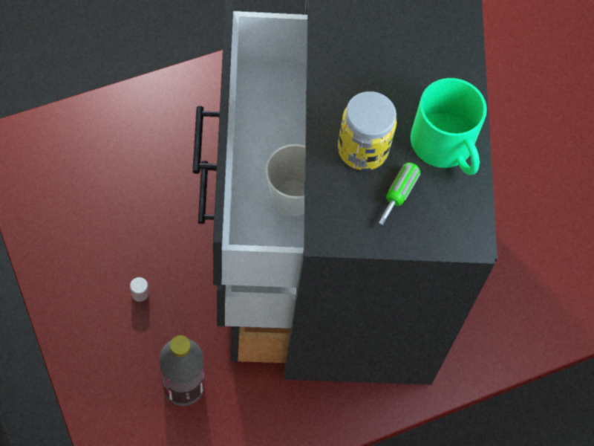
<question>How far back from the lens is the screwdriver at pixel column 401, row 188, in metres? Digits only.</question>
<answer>1.57</answer>
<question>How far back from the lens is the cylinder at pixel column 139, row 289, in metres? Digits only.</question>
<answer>2.03</answer>
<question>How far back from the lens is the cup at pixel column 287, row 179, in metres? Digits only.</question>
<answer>1.77</answer>
